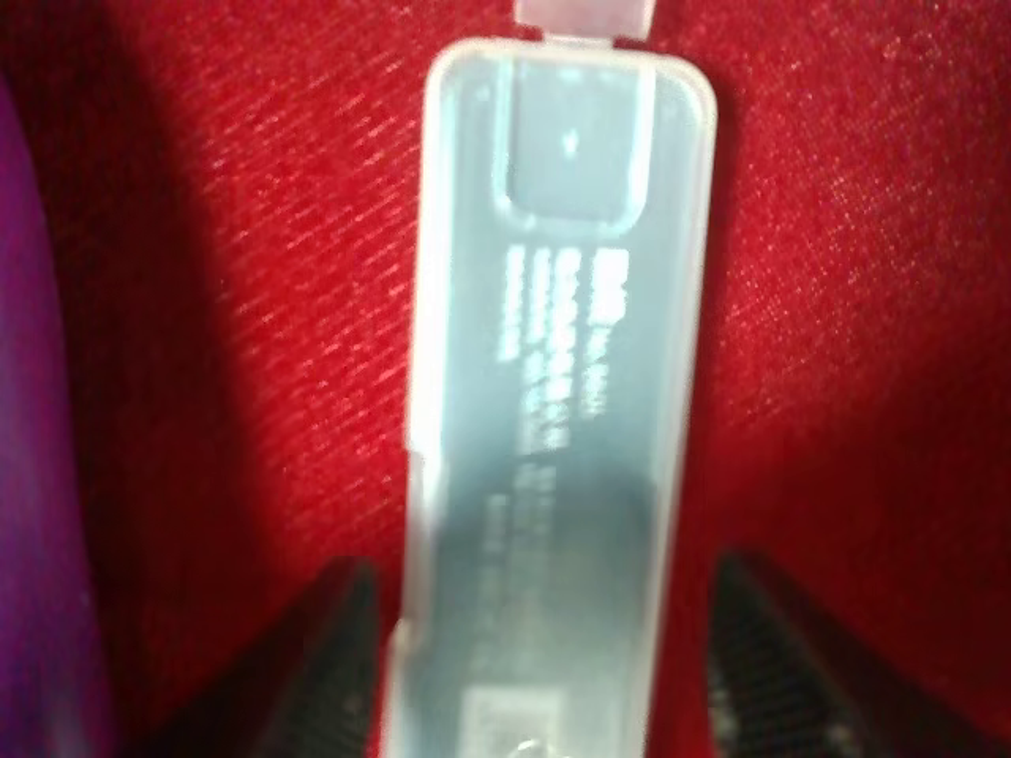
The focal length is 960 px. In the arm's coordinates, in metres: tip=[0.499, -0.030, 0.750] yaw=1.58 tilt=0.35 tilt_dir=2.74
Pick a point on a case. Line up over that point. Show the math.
Case: at (553, 395)
Where the gripper would land: (540, 614)
Error right in the image: about 0.001 m
Error up in the image: about 0.029 m
Image right, in the arm's axes = (cos(yaw), sin(yaw)) = (cos(1.58), sin(1.58)) = (-0.009, 1.000)
Image up, in the arm's axes = (-sin(yaw), cos(yaw)) = (-1.000, -0.009)
Move = error right * image right + error up * image up = 0.001 * (-0.009, 1.000) + 0.029 * (-1.000, -0.009) = (-0.029, 0.001) m
New position = tip + move = (0.499, -0.030) + (-0.029, 0.001) = (0.470, -0.029) m
Length of the move = sqrt((-0.029)^2 + 0.001^2) = 0.029 m
Already lined up (within 0.02 m)? 0.029 >= 0.02, so no
